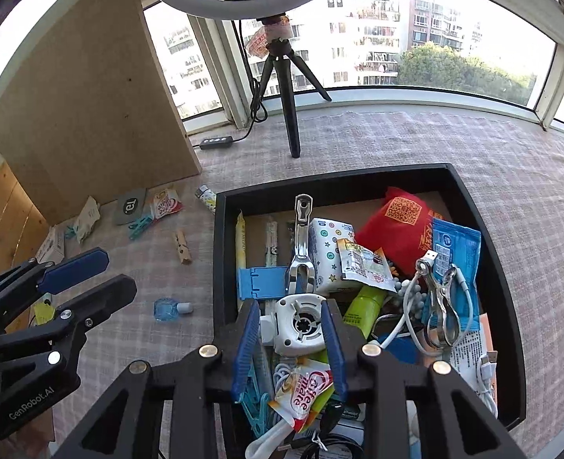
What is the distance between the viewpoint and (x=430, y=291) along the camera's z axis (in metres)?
0.179

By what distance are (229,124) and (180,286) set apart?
0.327 meters

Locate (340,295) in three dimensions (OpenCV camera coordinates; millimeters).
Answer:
(58, 65, 229)

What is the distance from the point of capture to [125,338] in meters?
0.268

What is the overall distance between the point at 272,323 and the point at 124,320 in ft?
0.810

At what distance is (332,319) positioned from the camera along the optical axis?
9.6cm

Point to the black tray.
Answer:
(498, 296)

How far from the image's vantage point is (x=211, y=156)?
1.353 ft

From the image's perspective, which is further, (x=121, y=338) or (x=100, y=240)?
(x=100, y=240)

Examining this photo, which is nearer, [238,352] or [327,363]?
[238,352]

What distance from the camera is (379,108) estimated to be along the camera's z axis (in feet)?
1.344

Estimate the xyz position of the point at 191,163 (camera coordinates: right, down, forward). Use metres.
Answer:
(-0.153, -0.111, 0.377)

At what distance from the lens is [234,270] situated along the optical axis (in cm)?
25.8

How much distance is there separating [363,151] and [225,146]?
0.241 metres

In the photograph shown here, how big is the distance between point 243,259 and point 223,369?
20.3cm

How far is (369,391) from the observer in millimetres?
59

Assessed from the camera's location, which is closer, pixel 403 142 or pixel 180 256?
pixel 180 256

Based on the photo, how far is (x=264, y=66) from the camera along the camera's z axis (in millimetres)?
317
